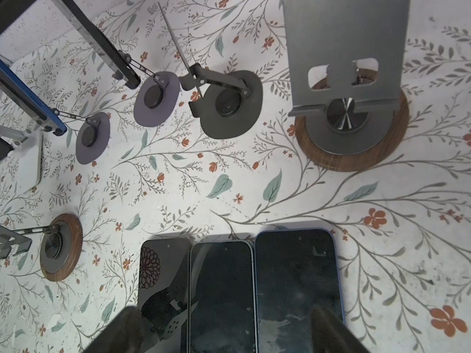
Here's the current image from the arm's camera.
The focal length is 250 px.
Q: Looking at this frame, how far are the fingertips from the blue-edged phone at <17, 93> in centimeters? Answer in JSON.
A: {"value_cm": 36.4}
